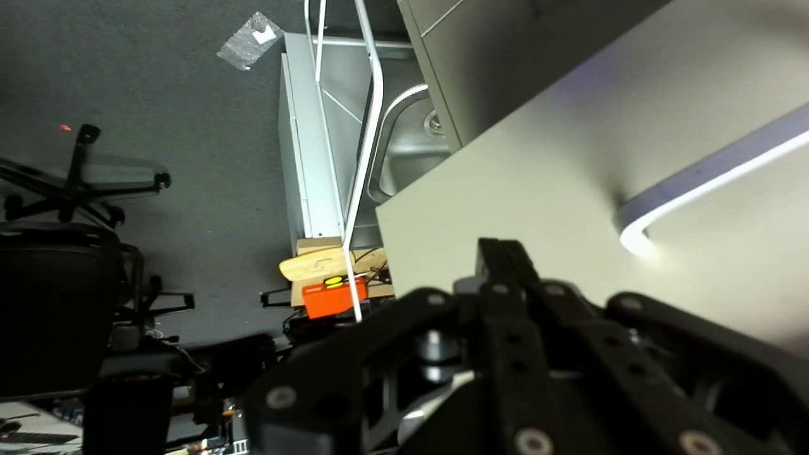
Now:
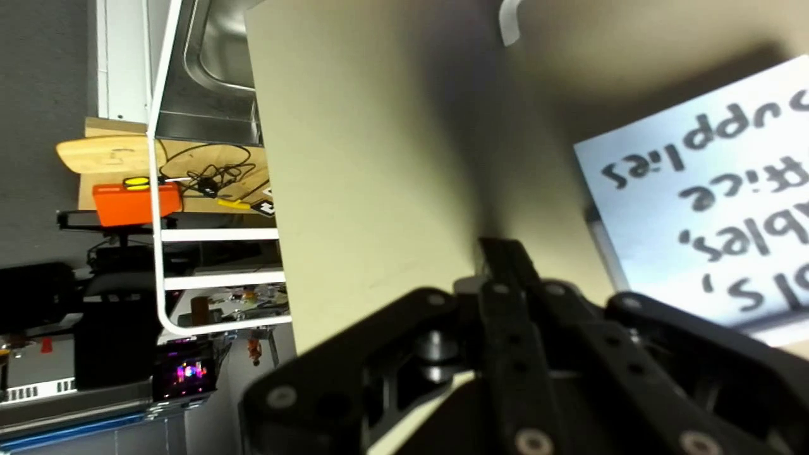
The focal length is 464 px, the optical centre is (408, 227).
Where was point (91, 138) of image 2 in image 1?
[302, 255]
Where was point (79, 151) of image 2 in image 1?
[294, 265]
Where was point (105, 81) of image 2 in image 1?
[307, 208]
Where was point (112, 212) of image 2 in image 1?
[316, 306]
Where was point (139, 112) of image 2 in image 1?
[335, 230]
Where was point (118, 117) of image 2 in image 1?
[319, 235]
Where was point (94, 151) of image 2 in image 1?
[304, 264]
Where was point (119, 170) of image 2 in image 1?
[320, 274]
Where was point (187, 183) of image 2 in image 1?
[370, 276]
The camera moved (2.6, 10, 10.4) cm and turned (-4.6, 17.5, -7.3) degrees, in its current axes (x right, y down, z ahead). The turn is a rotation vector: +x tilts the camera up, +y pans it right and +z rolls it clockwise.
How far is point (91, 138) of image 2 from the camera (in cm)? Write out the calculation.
In image 1: (302, 255)
Lens distortion: small
With the camera's turn undone = (302, 255) rotated by (4.6, -17.5, 7.3) degrees = (136, 193)
Parallax in y = 193 − 138 = 55 px
Pixels from centre = 193 − 227 = -34 px
Depth = (focal length × move down − pixels from centre × move ahead) ÷ parallax = (464 × 10 − (-34) × 10.4) ÷ 55 = (4640 − (-353.6)) ÷ 55 = 4993.6 ÷ 55 = 90.8 cm
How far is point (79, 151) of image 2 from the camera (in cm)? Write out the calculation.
In image 1: (294, 265)
Lens distortion: small
With the camera's turn undone = (294, 265) rotated by (4.6, -17.5, 7.3) degrees = (124, 203)
Parallax in y = 203 − 151 = 52 px
Pixels from centre = 203 − 227 = -24 px
Depth = (focal length × move down − pixels from centre × move ahead) ÷ parallax = (464 × 10 − (-24) × 10.4) ÷ 52 = (4640 − (-249.6)) ÷ 52 = 4889.6 ÷ 52 = 94.0 cm
